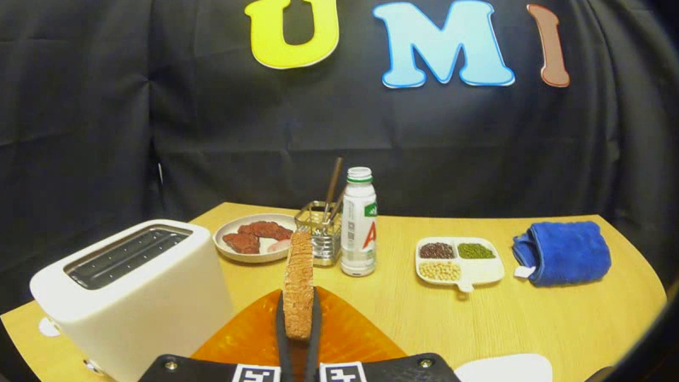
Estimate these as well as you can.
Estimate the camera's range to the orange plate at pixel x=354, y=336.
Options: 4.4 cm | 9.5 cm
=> 9.5 cm
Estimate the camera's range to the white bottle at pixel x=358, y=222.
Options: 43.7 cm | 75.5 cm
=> 43.7 cm
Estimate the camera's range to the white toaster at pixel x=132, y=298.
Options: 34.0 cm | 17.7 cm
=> 17.7 cm
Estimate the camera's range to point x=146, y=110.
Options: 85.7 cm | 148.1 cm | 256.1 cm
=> 85.7 cm
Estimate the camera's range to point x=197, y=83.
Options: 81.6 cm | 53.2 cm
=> 81.6 cm
